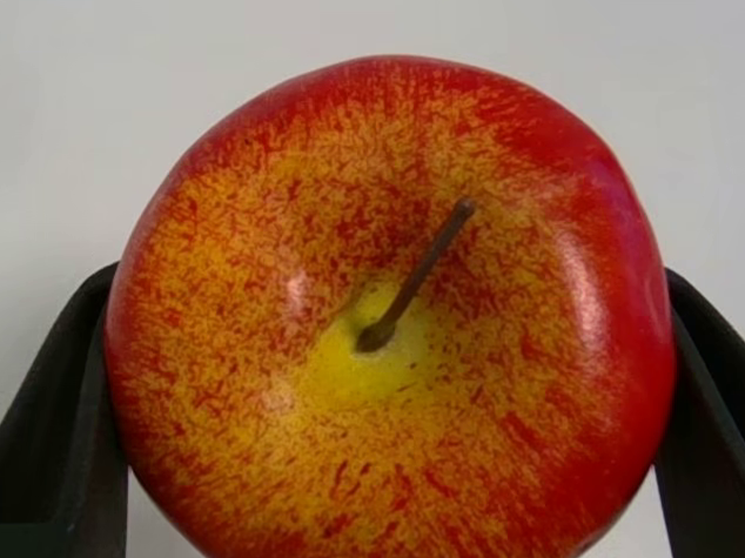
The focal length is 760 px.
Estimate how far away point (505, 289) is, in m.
0.084
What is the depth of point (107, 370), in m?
0.094
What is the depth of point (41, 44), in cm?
29.1
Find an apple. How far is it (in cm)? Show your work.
Position in the image: (395, 478)
Edge pixels: (116, 278), (668, 401)
Size in the image = √((668 - 116)² + (401 - 278)²) = 566 px
Actual size ≈ 6.7 cm
Distance = focal length × actual size / size in the image = 760 × 6.7 / 566 = 9.0 cm
